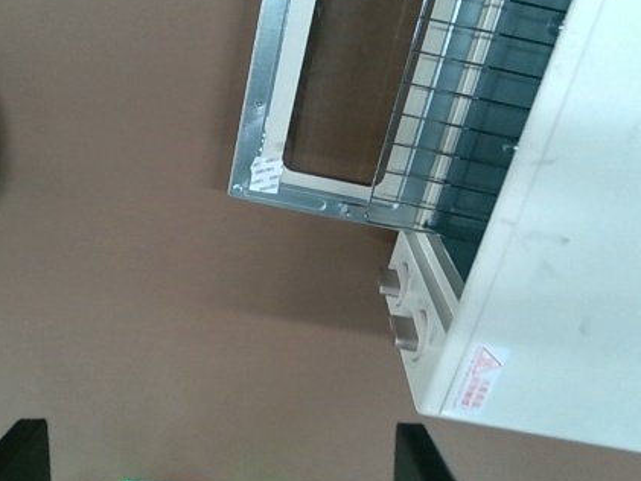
Operator: The oven near [599, 160] — depth, in m?
Robot: ~0.311 m.
Operator: To aim straight at the oven near [599, 160], how far up or down in the gripper's own frame should the gripper travel, in m?
Robot: 0.065 m up.
Operator: What is the lateral distance, with direction, from the gripper tips to the oven near [599, 160], in m?
Robot: 0.184 m to the right.
